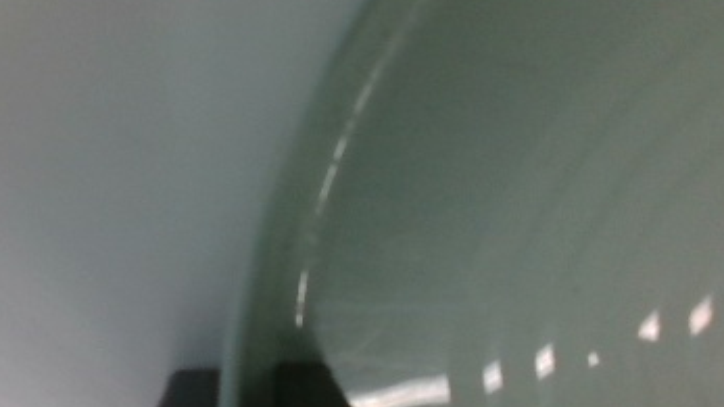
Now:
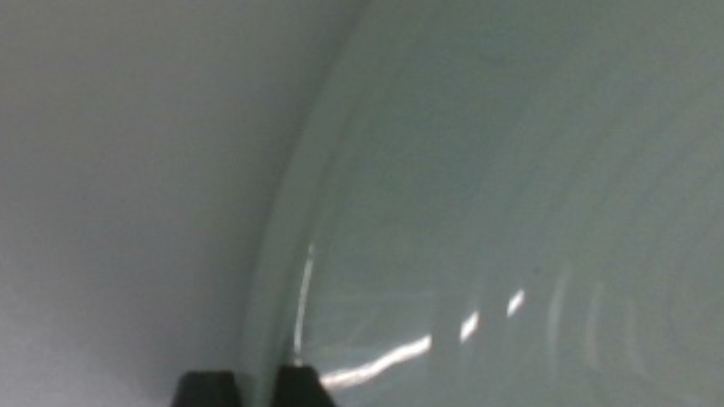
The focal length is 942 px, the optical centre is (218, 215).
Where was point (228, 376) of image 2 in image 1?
on the gripper
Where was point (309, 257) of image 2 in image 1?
moved
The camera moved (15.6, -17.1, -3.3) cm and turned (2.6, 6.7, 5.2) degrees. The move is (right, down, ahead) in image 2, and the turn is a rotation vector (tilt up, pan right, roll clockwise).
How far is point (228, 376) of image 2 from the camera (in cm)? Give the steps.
In image 1: it moves with the camera, so can't triangulate
Estimated depth ~ 11.4 cm
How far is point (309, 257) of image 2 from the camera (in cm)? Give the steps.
In image 1: it moved, so can't triangulate
Estimated depth ~ 11.8 cm
